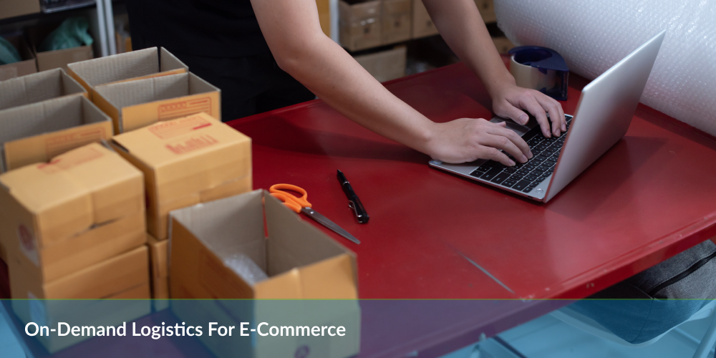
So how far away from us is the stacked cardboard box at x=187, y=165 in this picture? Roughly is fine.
1.3 meters
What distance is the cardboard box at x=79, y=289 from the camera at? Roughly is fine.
1.3 meters
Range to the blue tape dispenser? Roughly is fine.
1.9 meters
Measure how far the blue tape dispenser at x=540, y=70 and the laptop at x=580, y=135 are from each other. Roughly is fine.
0.4 meters
